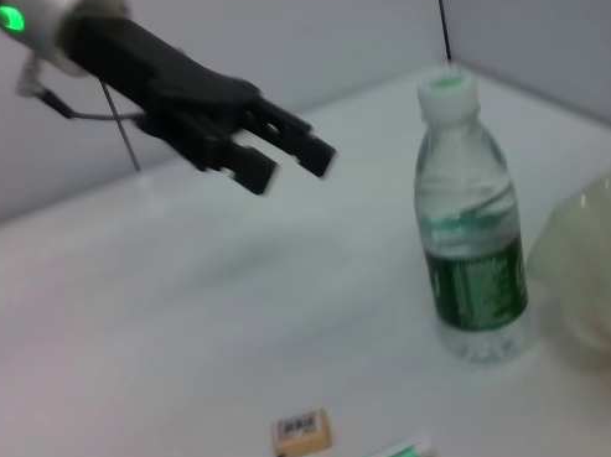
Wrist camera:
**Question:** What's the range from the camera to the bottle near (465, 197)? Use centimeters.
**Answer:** 42.0

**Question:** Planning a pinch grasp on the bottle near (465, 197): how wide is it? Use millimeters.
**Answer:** 57

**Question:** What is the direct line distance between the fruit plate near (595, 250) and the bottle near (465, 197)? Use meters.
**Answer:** 0.132

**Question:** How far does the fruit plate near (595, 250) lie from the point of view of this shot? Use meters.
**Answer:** 0.504

